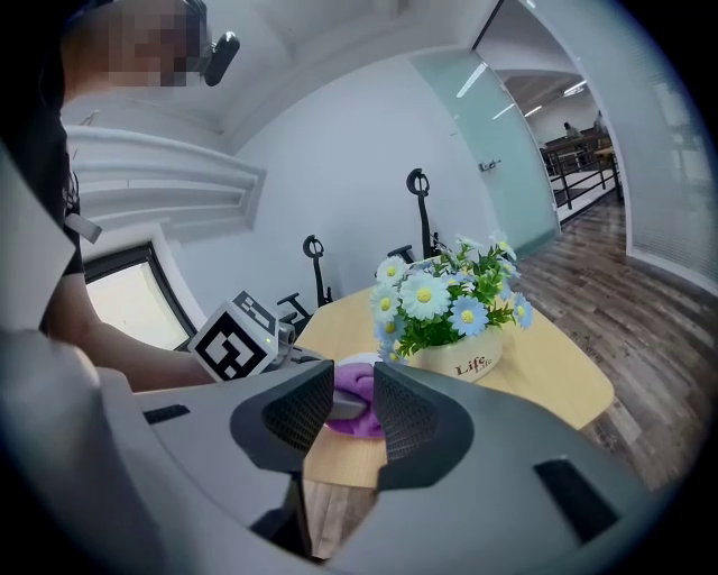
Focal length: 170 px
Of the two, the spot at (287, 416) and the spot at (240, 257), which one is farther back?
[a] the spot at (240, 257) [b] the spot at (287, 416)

a

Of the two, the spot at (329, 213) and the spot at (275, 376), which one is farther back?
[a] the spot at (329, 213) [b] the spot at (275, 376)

a

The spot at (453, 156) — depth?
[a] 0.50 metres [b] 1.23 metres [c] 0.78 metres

b

